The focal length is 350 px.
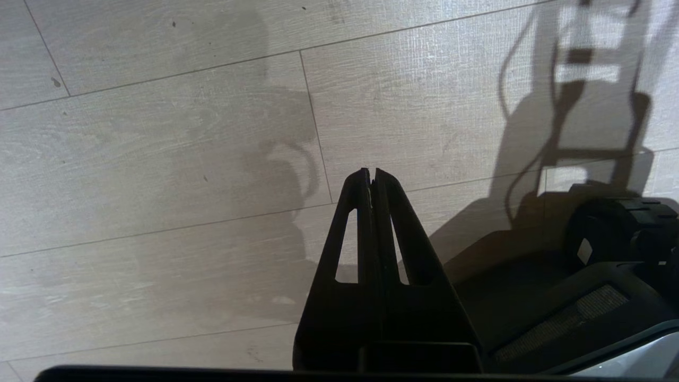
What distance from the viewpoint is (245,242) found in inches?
19.71

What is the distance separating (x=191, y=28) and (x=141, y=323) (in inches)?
18.39

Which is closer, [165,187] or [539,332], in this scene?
[539,332]

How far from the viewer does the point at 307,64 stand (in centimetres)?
40.2

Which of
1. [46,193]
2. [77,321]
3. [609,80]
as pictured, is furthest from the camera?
[77,321]

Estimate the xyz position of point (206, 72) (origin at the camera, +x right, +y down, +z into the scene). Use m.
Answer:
(-0.159, -0.143, 0.407)

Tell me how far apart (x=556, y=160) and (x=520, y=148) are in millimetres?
52

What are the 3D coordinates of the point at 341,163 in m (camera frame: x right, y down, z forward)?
(0.001, -0.040, 0.450)

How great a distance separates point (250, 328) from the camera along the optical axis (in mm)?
568

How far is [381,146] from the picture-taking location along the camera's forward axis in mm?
440

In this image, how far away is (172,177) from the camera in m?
0.461

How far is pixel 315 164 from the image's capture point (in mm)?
451

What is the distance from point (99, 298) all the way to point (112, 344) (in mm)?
99

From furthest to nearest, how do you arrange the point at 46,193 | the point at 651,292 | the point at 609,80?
1. the point at 46,193
2. the point at 609,80
3. the point at 651,292

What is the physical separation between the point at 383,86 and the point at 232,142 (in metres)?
0.201

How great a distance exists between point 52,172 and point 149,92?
189 mm

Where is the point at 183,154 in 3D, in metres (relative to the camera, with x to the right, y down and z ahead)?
(-0.205, -0.051, 0.448)

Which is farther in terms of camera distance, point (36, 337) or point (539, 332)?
point (36, 337)

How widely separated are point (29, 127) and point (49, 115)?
0.111 ft

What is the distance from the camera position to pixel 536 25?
382mm

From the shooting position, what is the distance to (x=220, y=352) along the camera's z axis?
591mm

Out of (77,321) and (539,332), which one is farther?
(77,321)

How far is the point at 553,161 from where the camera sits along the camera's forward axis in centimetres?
44.7
